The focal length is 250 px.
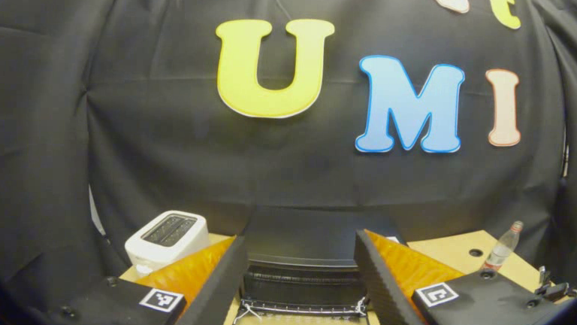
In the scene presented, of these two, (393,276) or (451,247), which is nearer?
(393,276)

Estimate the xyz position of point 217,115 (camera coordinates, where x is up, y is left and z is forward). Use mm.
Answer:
(148, 204, 653)

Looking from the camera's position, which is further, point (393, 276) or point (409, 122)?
point (409, 122)

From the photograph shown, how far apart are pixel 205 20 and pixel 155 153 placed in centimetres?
50.9

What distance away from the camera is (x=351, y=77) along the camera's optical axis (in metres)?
0.612

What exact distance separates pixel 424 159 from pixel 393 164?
0.350 ft

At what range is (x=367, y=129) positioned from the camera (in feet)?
2.107

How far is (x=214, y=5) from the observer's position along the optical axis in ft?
1.932

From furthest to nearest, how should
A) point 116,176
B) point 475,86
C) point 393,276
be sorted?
point 116,176
point 475,86
point 393,276

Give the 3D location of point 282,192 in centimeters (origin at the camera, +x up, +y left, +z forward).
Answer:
(-10.0, 1.9, 70.5)

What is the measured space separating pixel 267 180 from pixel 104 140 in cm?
59.7

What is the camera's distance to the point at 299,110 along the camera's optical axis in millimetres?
636

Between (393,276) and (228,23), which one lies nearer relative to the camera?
(393,276)

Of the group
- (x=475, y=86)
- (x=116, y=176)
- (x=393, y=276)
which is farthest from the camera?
(x=116, y=176)

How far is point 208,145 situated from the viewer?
0.676 meters

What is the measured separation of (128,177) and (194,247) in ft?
1.406

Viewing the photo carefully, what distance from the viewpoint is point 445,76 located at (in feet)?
1.895

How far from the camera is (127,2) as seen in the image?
0.551 metres

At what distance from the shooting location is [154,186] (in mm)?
730

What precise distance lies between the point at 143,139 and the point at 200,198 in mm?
283

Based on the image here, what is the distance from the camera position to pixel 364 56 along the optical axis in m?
0.599

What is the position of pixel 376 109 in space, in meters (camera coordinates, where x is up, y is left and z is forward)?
(0.164, -0.249, 0.626)

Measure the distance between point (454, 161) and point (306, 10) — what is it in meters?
0.713
